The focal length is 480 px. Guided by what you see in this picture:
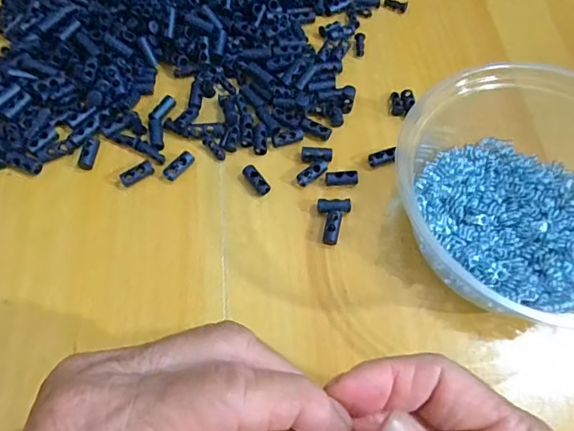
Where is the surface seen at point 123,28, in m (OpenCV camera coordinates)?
(-0.101, -0.116, 0.304)

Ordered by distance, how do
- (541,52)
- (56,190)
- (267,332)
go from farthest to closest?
(541,52), (56,190), (267,332)

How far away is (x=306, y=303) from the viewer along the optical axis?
24.4 centimetres

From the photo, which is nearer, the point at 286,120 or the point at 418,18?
the point at 286,120

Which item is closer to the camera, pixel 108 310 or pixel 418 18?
pixel 108 310

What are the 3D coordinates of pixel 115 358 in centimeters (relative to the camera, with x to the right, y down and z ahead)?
(-5.2, 4.4, 15.0)

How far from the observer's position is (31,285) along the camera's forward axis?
245mm

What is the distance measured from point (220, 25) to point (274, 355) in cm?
22.7

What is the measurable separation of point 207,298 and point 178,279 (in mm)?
19

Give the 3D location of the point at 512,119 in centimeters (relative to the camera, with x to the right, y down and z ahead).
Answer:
(14.6, -6.2, 30.4)

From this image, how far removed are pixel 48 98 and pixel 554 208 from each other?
28.8 cm

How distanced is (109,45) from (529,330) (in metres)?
0.288

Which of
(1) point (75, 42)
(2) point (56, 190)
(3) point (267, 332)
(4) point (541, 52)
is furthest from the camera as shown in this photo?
(4) point (541, 52)

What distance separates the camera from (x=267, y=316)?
24.1cm

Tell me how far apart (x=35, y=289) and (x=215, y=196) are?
0.101m

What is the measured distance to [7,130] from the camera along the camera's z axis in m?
0.277

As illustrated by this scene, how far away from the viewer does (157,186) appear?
10.75 inches

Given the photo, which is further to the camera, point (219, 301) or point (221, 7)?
point (221, 7)

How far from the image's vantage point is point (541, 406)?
22.4 centimetres

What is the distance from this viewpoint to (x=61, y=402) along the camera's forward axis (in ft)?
0.428

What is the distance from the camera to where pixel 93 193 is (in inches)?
10.72

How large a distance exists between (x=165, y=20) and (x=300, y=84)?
0.093 meters

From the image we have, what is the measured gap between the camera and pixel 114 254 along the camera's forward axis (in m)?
0.256
